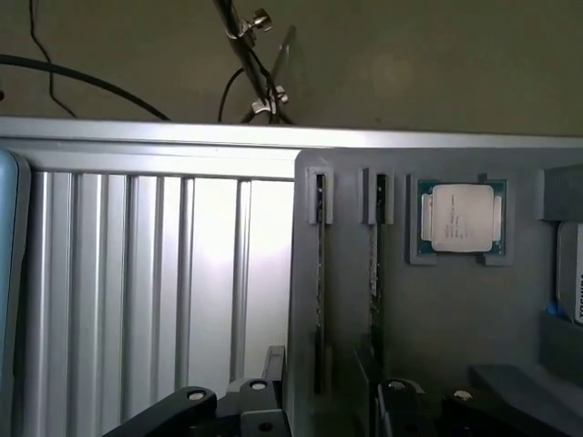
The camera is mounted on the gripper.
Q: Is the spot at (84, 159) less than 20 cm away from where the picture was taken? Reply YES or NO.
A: NO
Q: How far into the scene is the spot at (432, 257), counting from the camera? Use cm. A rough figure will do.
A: 23 cm
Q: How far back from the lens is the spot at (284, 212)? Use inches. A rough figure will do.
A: 10 in
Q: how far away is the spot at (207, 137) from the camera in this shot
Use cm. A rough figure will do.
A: 25 cm
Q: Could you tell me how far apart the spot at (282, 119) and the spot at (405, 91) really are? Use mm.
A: 537 mm
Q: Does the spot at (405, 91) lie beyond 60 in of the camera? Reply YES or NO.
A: NO
